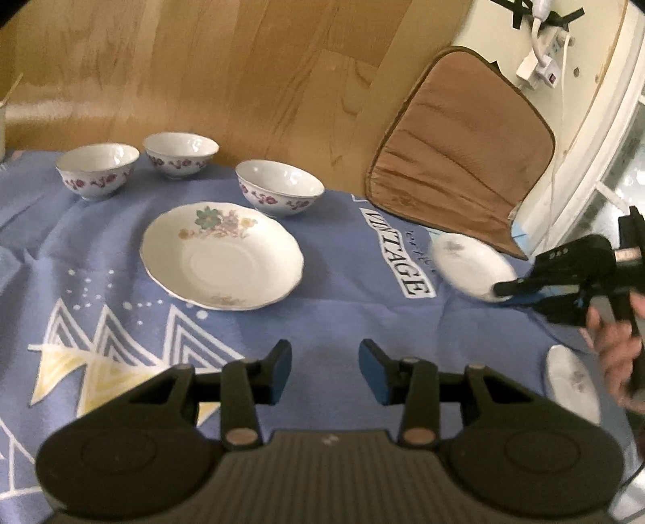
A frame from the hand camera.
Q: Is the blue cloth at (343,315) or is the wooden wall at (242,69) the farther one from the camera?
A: The wooden wall
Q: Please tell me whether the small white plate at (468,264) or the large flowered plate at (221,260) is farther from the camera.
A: The small white plate
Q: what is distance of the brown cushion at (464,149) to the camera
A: 44.8 cm
